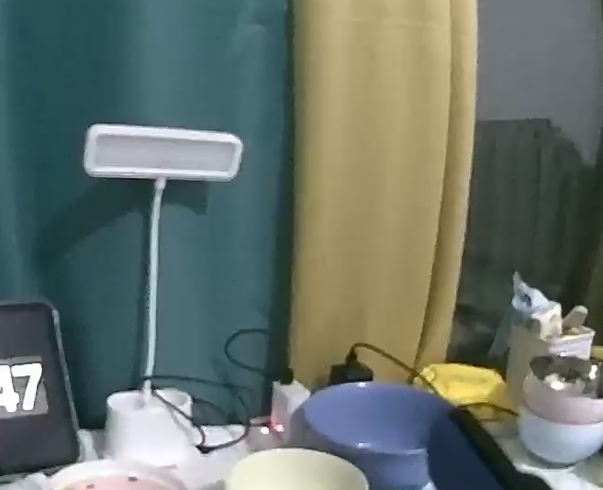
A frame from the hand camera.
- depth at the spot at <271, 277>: 68.8 centimetres.
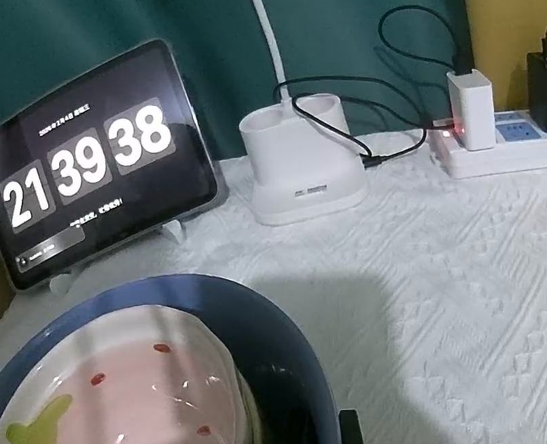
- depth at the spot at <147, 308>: 14.8 centimetres.
